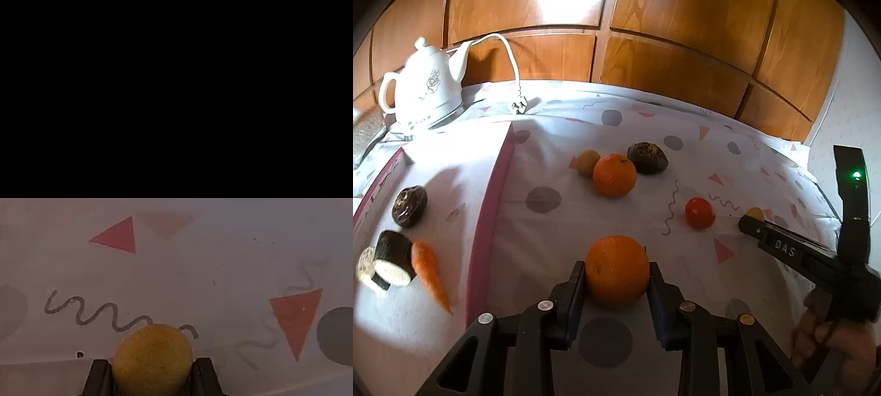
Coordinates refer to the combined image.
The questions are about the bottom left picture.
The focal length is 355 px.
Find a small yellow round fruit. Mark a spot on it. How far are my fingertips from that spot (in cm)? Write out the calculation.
Where the fingertips would meet: at (153, 372), depth ≈ 12.9 cm
Small yellow round fruit: at (153, 364), depth ≈ 10.9 cm
Ahead = object depth - fingertip depth = 10.9 - 12.9 = -2.0 cm
Right of the fingertips ≈ 0.0 cm
Down from the fingertips ≈ -0.8 cm
Straight-line distance = √(ahead² + right² + down²) = √((-2.0)² + 0.0² + (-0.8)²) = 2.2 cm
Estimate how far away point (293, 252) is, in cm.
15.6
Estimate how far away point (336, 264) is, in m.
0.148
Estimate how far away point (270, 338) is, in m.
0.129
